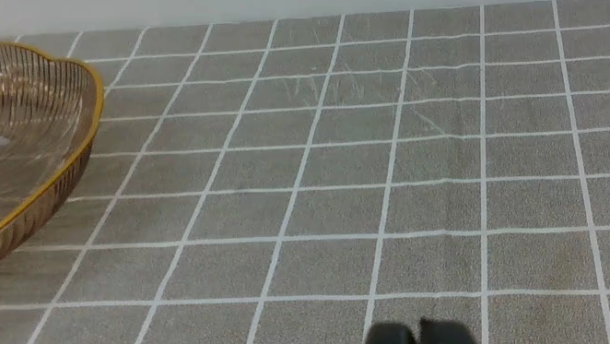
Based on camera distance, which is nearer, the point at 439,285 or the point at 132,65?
the point at 439,285

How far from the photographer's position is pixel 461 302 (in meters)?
0.34

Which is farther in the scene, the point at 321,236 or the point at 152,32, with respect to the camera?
the point at 152,32

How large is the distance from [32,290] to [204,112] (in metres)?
0.15

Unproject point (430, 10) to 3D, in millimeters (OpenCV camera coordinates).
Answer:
(83, -107, 548)

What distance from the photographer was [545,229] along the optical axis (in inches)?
14.35

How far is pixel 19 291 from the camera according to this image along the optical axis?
387 millimetres

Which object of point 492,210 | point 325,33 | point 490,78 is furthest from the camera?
point 325,33

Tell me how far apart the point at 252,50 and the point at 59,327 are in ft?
0.78

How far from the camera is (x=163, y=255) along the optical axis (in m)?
0.39

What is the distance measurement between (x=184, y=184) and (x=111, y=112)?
0.10 meters

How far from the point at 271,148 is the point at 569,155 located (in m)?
0.15

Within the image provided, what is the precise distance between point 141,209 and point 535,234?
19.2 centimetres

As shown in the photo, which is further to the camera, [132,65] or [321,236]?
[132,65]

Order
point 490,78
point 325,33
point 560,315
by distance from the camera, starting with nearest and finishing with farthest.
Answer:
point 560,315 → point 490,78 → point 325,33

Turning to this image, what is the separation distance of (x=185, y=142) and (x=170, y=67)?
8.9cm

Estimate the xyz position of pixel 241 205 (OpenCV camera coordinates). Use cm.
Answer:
(-3.1, 1.6, 41.3)

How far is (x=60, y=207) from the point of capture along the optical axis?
43.1 cm

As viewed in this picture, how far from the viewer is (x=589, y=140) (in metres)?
0.41

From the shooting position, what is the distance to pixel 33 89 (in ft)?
1.68

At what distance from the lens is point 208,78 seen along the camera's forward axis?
1.700 ft

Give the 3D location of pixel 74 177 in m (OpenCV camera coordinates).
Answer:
(-0.113, 0.003, 0.428)

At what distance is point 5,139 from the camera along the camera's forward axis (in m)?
0.51
